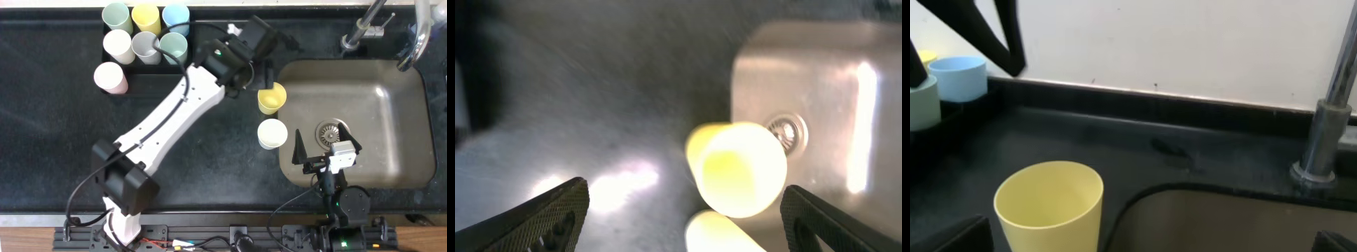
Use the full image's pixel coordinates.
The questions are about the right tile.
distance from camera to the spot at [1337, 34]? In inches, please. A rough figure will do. 17in
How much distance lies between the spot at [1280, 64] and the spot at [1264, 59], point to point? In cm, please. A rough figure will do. 2cm
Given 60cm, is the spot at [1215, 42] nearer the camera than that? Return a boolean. true
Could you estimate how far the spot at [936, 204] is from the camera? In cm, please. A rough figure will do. 35cm
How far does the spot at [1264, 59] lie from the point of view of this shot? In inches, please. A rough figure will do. 18in
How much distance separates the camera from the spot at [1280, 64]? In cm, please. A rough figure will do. 45cm
